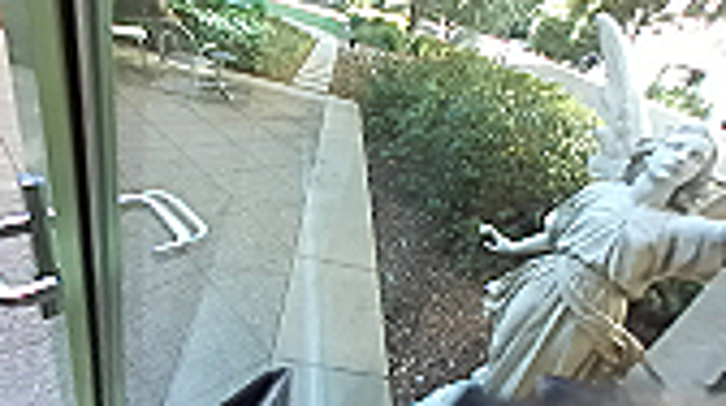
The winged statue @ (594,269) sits 3 feet from the camera.
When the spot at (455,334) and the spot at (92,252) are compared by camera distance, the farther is the spot at (455,334).
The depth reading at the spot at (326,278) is 6 feet.
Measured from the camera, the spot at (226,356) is 4 feet away.
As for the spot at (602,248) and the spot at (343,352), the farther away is the spot at (343,352).
